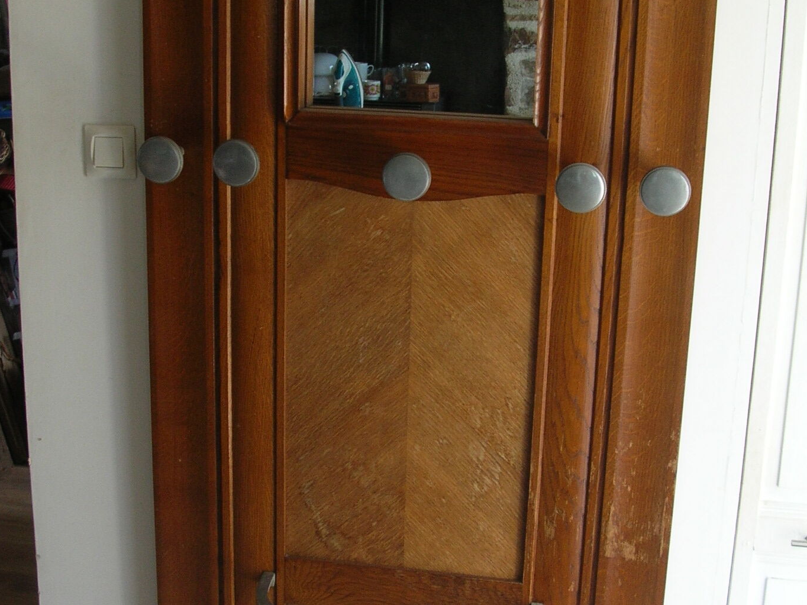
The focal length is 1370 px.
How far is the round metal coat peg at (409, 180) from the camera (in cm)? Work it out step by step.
Opposite edges: (382, 177), (431, 177)
Actual size ~ 7.2 cm
Apparent size = 431 - 382 = 49 px
Depth = focal length * actual size / apparent size = 1370 * 7.2 / 49 = 201.3 cm
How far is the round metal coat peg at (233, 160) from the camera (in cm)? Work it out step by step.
Opposite edges: (236, 139), (236, 186)
Actual size ~ 7.1 cm
Apparent size = 186 - 139 = 47 px
Depth = focal length * actual size / apparent size = 1370 * 7.1 / 47 = 207.0 cm
